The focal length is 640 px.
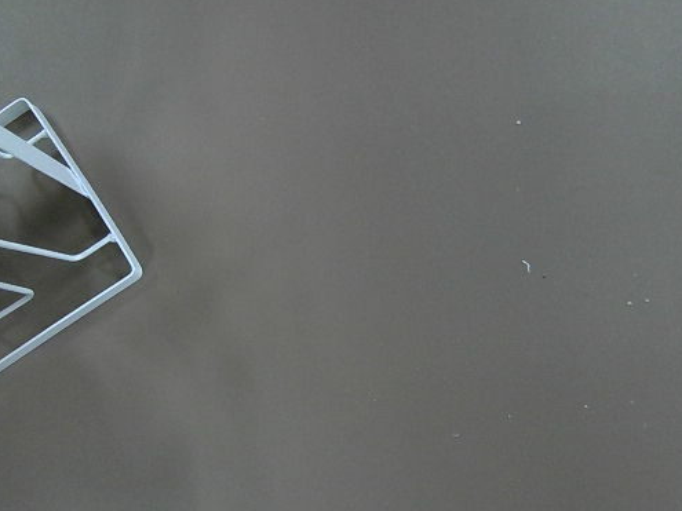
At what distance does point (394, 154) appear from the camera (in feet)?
1.277

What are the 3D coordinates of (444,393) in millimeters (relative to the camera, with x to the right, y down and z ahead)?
(59, 79, 368)

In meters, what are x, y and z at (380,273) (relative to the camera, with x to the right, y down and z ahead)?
(0.024, 0.011, 0.379)

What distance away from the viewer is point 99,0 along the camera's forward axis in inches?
16.08

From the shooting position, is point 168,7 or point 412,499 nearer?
point 412,499

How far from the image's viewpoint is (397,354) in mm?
372

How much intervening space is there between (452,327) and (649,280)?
0.382 feet

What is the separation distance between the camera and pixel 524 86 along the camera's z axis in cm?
39.3

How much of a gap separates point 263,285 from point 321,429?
0.294ft

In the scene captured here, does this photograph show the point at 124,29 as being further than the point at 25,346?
Yes

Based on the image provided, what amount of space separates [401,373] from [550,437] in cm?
9.0

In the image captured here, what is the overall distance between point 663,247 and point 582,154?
0.071 m

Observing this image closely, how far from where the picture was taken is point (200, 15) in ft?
1.329

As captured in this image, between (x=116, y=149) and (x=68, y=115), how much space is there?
3.9cm

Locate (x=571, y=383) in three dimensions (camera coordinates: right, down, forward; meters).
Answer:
(0.131, 0.073, 0.368)

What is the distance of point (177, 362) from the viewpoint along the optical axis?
375 millimetres

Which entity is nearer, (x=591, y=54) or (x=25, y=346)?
(x=25, y=346)

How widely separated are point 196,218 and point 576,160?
0.230 meters

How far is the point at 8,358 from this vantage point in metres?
0.370

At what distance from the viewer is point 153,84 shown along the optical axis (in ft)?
1.310

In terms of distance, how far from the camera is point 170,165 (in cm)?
39.2
